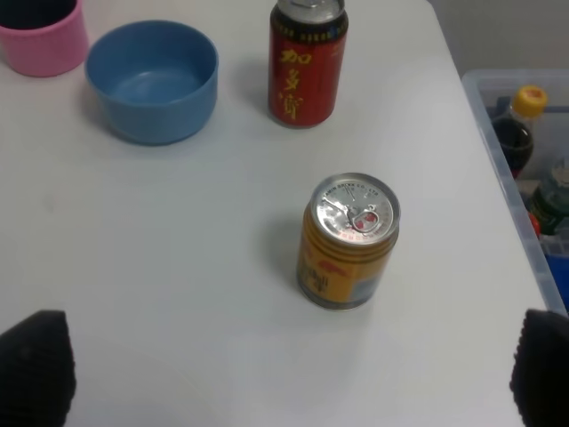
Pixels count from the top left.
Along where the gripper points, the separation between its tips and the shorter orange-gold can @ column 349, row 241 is 0.203 metres.
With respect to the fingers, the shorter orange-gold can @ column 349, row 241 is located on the right.
